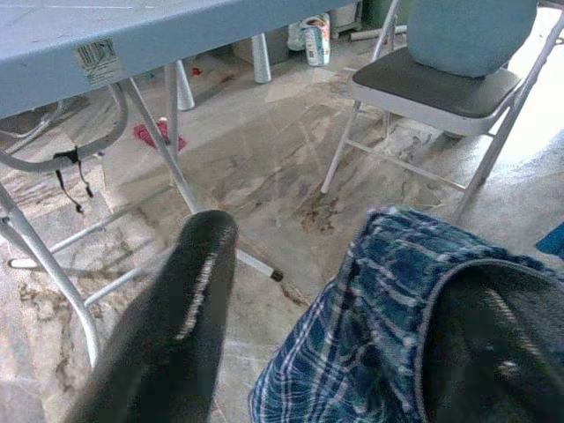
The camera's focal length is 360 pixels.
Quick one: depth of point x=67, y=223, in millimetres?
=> It's about 1163 millimetres away.
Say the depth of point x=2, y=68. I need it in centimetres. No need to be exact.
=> Depth: 27 centimetres.
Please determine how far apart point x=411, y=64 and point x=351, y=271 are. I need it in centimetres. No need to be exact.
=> Estimated: 101 centimetres.
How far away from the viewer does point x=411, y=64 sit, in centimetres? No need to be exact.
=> 98 centimetres.
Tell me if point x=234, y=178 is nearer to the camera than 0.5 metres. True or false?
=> false
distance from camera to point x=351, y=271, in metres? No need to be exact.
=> That's 0.11 metres.
